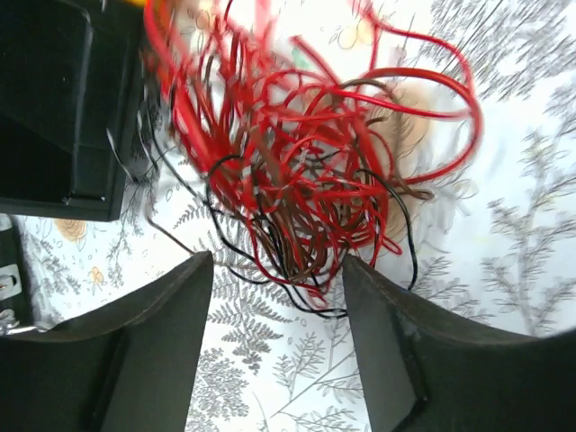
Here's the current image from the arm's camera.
Query: Estimate how far point (492, 316) lies from point (106, 283) in the physical scene. (in m) Leave out the unit.
Result: 0.262
Query: Next, the distance between point (524, 205) and point (397, 51). (in m) Leave out the unit.
Result: 0.085
Query: What distance separates point (492, 316) from the camera (m)? Leave out the unit.
Result: 0.161
Query: So how far is point (79, 298) from point (533, 211) (m)? Leave out the unit.
Result: 0.322
Query: Can you tell me which is farther away, point (190, 168) or point (533, 211)?
Result: point (190, 168)
Query: Is point (79, 298) less than 0.6 meters from the camera? (Y/N)
Result: Y
Query: What is the distance between the camera and point (397, 51) (m)? Leave out the unit.
Result: 0.153
Query: What is the depth value of point (106, 283) (m)? Leave out the unit.
Result: 0.277
